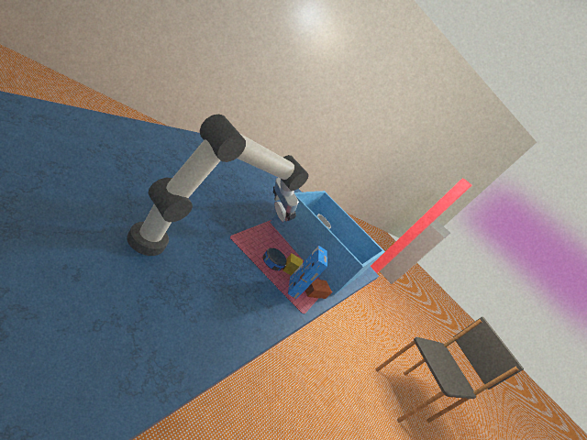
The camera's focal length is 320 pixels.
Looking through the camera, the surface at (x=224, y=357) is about 30.2 in away.
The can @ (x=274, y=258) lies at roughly 44.5 in from the camera.
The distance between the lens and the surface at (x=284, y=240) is 52.7 in.
